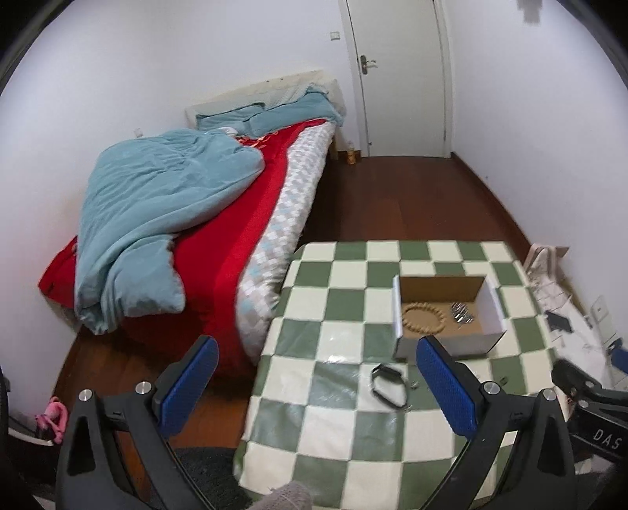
What is the distance between the camera and point (304, 458), in meters? Leave out the unit.
=> 0.27
depth from camera for point (271, 335)
Answer in meters. Leave out the unit.
=> 0.44
In terms of distance from the camera, does point (315, 326) exceed point (476, 189)? Answer yes or no.
=> no
I'd like the distance from the camera to point (401, 185). Answer in meters. Leave out the unit.
=> 1.70
Find the distance between point (271, 335) and point (282, 90). Answer in meters. Leave out the unit.
=> 2.23
Give me the range from the camera to point (282, 90). Answer in meters. Leave out the unit.
=> 1.78
